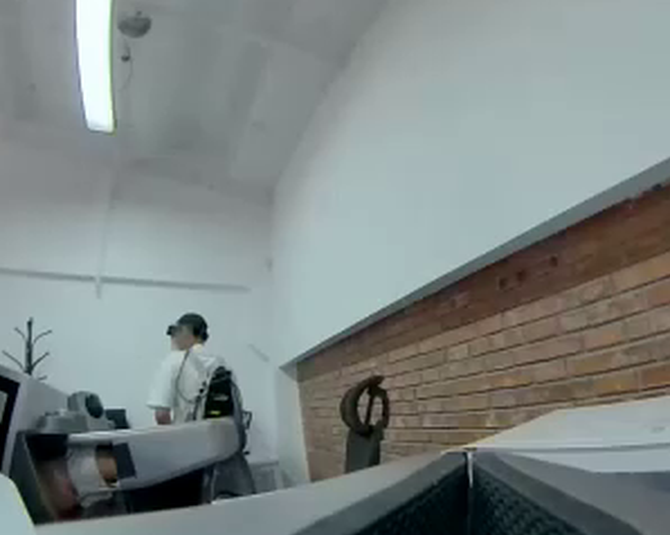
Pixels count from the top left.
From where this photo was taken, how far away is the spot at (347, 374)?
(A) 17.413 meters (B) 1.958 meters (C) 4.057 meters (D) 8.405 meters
B
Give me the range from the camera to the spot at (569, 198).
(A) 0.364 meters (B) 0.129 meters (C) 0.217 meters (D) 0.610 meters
D
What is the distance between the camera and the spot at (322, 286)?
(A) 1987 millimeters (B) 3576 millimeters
A
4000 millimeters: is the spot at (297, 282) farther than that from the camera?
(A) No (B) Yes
A
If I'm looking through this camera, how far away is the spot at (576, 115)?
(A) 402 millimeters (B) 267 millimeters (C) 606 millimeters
C
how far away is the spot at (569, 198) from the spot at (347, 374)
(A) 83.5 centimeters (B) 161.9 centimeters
B
